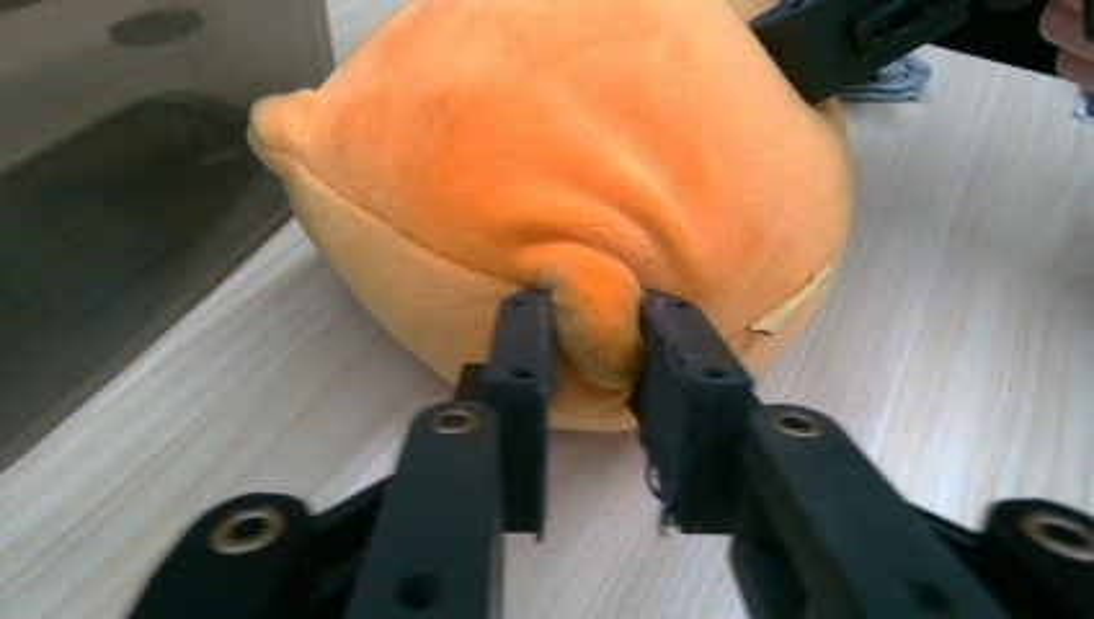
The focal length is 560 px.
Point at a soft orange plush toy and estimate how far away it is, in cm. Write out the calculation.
Position in the image: (576, 148)
Endpoints: (381, 320), (770, 62)
Size in pixels = sqrt((770 - 381)**2 + (320 - 62)**2) = 467 px
True size ~ 10.1 cm
Depth = focal length * true size / size in pixels = 560 * 10.1 / 467 = 12.1 cm
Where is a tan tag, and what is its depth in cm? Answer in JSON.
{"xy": [777, 315], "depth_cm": 12.4}
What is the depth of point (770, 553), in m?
0.07
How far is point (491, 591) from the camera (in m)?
0.05
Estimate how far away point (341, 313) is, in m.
0.19
